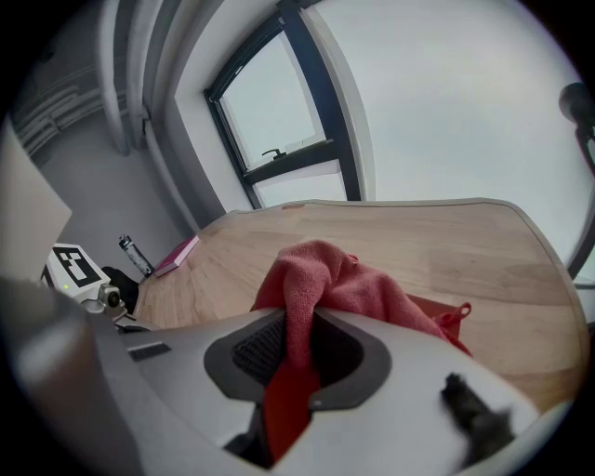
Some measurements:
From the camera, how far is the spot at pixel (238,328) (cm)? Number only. 6.4
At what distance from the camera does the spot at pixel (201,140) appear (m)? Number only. 0.845
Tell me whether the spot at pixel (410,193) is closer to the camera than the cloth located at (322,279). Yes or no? No.
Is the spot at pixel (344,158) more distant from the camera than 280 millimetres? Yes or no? Yes.
